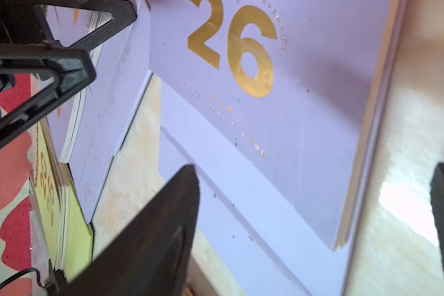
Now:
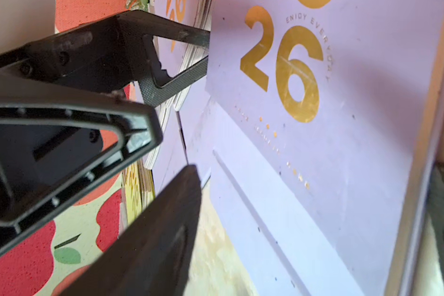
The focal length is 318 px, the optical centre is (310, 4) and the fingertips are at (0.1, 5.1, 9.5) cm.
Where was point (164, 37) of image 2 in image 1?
[60, 5]
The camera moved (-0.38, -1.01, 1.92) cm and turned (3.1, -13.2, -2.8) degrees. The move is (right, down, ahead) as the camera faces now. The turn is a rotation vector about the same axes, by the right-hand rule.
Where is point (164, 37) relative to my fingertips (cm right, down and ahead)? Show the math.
In image 1: (60, 5)
Lens distortion: small, but non-square pixels can throw off triangulation
Estimated depth ≈ 19.0 cm
Right of the camera ≈ -8.8 cm
Down from the camera ≈ 1.8 cm
From the fingertips = (right, down, depth) - fingertips = (-8.8, 1.8, 19.0) - (0.1, 5.1, 9.5) = (-8.9, -3.3, 9.5) cm
Between the fingers? no
